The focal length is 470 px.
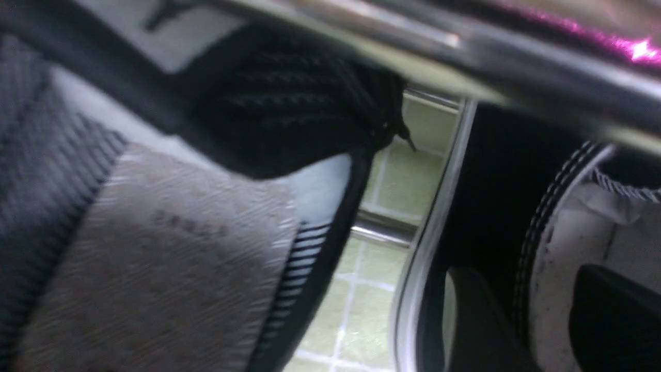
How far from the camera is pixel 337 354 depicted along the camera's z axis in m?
0.23

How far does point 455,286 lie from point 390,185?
13.7 centimetres

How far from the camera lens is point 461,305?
0.10 metres

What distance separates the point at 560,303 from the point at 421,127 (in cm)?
13.5

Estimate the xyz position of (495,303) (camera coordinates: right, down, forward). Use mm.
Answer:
(34, 24, 98)

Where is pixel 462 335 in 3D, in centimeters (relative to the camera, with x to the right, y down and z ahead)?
(2.4, 2.7, 8.6)

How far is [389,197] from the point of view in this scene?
0.798 feet

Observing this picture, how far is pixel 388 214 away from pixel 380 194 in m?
0.01

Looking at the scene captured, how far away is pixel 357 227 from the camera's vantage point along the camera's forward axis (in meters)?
0.24

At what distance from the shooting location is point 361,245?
23.7cm

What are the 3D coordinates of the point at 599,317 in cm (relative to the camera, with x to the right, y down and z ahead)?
(6.1, 2.9, 10.8)

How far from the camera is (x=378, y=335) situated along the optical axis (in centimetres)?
23.1

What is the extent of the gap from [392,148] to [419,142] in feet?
0.05

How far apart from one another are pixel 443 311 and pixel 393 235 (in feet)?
0.37

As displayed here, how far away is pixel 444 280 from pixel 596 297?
1.40 inches

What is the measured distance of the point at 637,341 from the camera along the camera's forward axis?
0.10 metres

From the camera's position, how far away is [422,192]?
9.70 inches

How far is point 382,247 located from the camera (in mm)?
238
